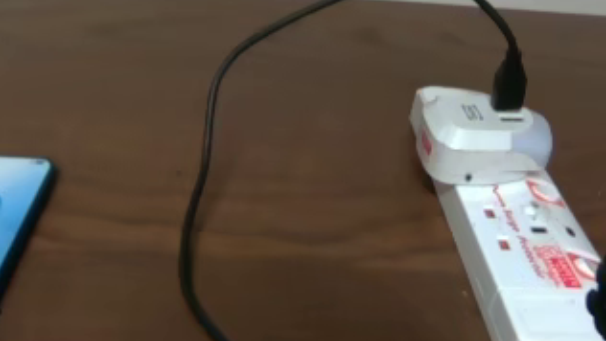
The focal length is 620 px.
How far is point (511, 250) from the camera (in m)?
0.300
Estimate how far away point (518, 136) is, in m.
0.330
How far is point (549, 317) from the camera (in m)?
0.267
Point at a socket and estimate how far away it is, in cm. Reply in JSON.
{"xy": [528, 248], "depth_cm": 30.0}
